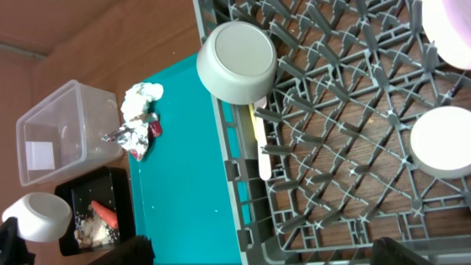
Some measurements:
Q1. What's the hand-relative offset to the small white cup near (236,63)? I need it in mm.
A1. 35 to the left, then 26 up, then 303 forward

